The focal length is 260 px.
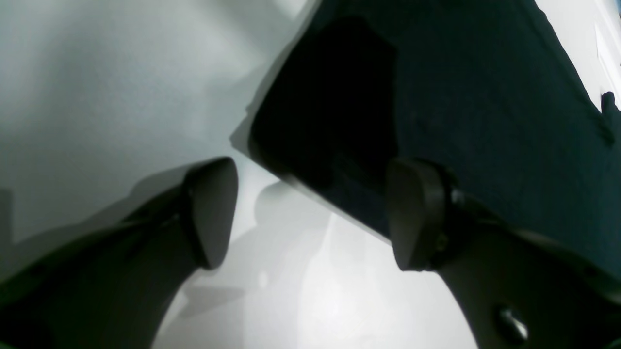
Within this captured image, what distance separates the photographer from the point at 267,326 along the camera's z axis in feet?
0.38

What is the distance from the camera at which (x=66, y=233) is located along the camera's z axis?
0.09 meters

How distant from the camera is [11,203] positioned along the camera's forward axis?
0.08 metres

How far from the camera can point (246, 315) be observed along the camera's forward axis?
11.1 cm
